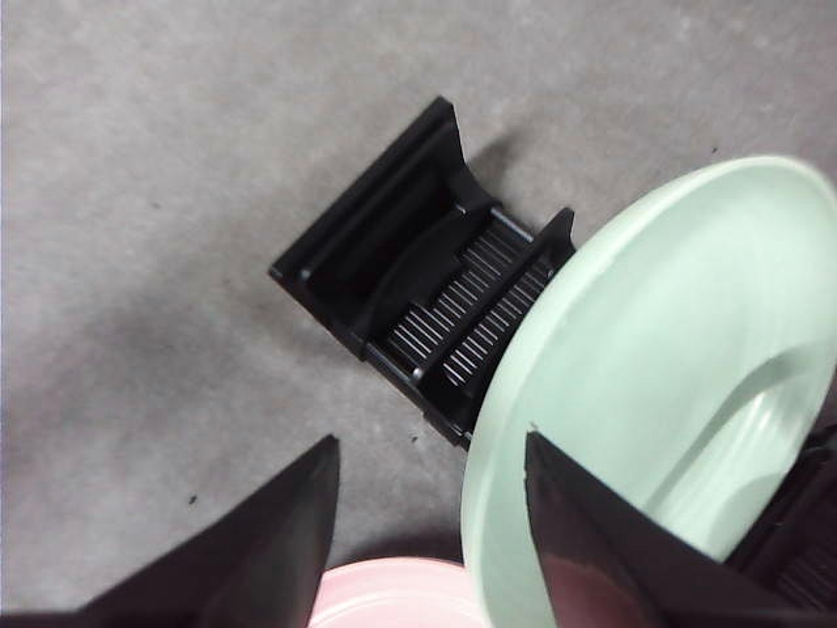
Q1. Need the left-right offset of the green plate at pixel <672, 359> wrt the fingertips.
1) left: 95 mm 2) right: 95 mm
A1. 2) right: 95 mm

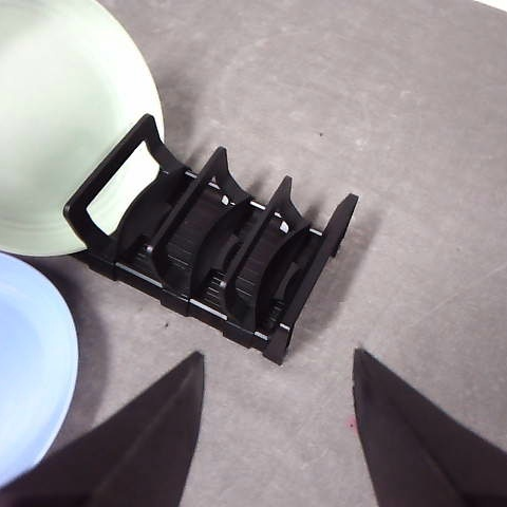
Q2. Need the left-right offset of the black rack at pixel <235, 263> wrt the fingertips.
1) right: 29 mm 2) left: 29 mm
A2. 2) left: 29 mm

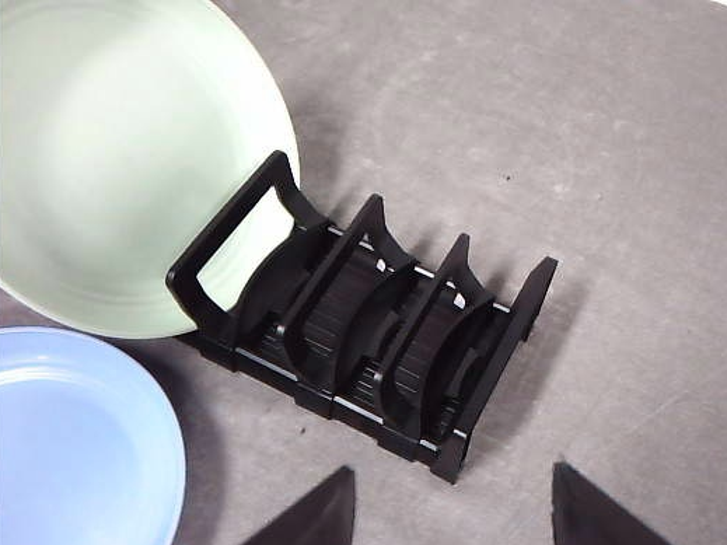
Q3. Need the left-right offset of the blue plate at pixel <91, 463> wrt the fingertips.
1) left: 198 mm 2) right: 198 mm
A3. 1) left: 198 mm

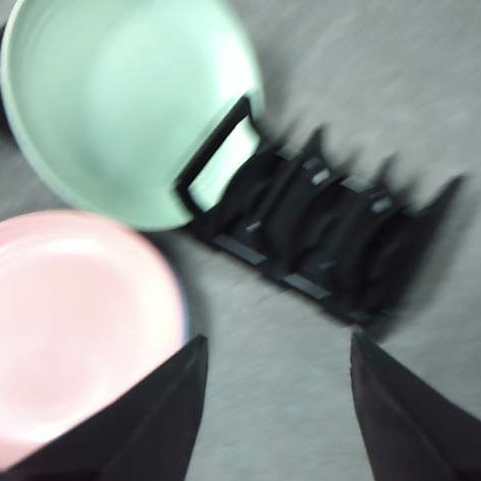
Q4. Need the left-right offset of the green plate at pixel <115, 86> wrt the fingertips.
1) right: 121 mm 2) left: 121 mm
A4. 2) left: 121 mm

